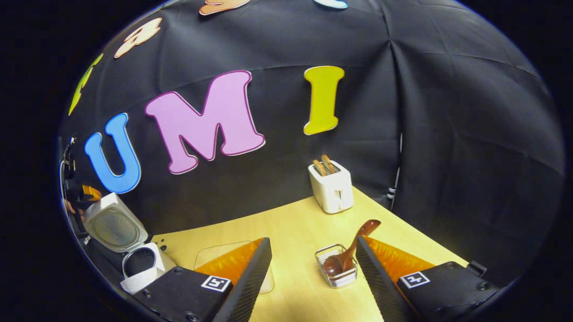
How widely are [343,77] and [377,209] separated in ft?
1.916

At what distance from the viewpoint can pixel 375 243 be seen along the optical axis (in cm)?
11.1

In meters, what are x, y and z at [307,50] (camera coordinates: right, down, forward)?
(0.055, -0.425, 0.469)

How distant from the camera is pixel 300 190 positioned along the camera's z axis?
29.89 inches

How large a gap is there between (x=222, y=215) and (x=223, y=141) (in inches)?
14.98

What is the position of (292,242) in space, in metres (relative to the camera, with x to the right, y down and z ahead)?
(0.014, 0.311, 0.520)

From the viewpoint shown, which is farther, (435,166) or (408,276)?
(435,166)

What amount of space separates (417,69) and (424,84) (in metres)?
0.081

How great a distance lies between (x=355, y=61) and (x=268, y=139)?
48.9 cm

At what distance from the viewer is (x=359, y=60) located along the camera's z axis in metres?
0.529

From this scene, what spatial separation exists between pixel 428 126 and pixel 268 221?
2.559ft

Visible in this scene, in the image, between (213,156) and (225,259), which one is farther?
(213,156)

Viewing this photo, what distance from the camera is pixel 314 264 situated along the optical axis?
40.7 cm

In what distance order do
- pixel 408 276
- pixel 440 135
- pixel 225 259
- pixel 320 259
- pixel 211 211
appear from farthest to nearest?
1. pixel 211 211
2. pixel 440 135
3. pixel 320 259
4. pixel 225 259
5. pixel 408 276

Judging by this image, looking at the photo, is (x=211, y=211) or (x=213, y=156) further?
(x=211, y=211)

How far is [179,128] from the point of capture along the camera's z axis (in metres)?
0.460

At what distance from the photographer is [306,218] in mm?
633

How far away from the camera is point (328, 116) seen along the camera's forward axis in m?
0.636

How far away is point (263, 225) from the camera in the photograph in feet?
2.131

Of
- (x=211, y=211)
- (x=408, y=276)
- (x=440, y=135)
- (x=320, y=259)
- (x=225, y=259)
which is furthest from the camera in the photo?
(x=211, y=211)

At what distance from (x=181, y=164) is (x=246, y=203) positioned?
0.326 m

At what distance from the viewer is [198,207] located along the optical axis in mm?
629

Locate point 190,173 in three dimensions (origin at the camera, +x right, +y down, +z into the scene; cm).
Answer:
(-34.3, 4.5, 54.4)
